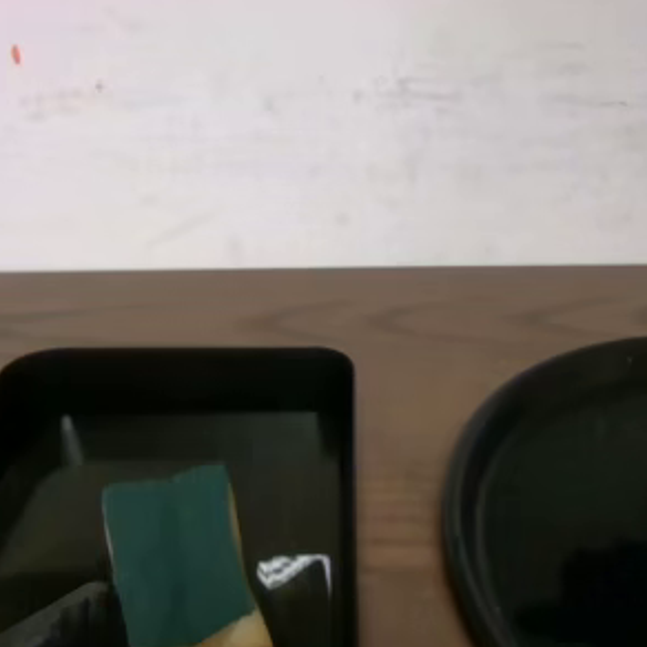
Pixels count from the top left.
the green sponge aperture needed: 4.8 cm.
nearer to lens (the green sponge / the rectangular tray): The green sponge.
